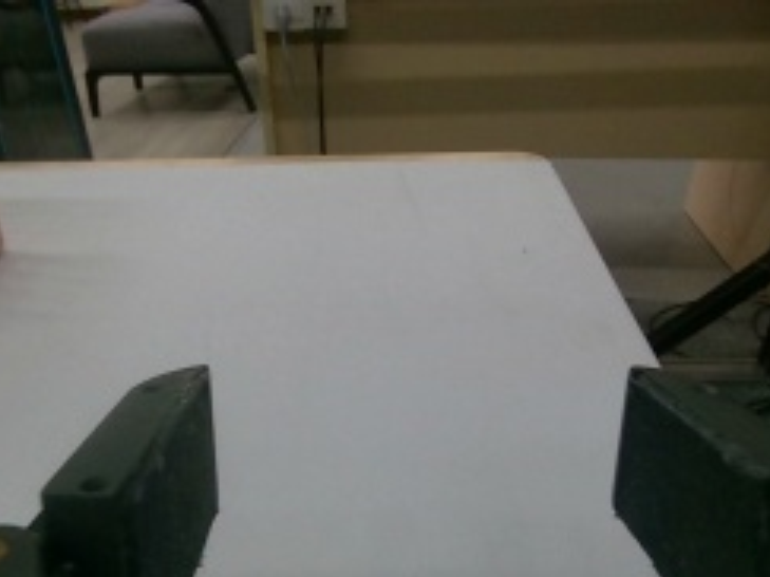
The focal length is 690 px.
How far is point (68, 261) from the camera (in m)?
0.323
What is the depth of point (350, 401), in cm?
22.1
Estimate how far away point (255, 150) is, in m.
2.743
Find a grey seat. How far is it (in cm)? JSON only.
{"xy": [172, 42], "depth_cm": 308.3}
